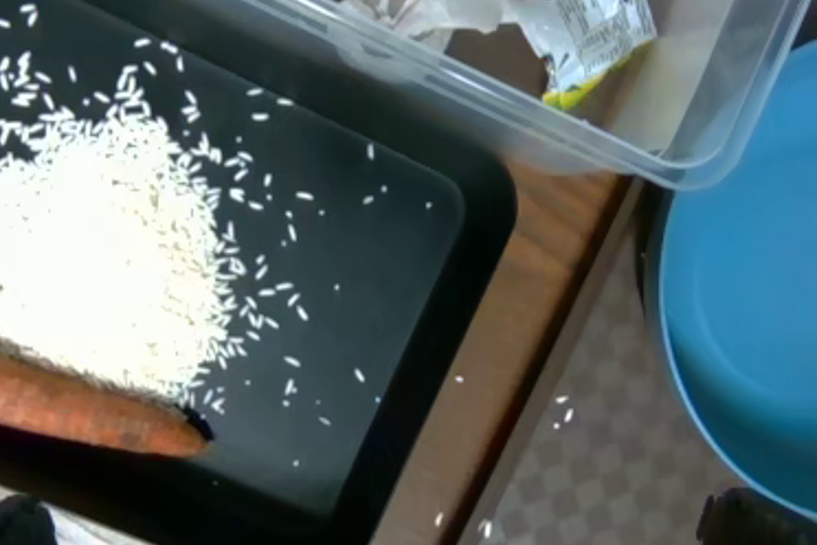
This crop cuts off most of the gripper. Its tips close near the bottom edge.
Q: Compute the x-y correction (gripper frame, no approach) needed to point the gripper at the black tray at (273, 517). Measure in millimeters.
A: To line the gripper up with the black tray at (273, 517) in its own frame, it should move 42mm left and 153mm down.
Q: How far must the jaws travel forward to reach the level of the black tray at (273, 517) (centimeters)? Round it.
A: Along the tool axis, the black tray at (273, 517) sits beyond the tool tip by 16cm.
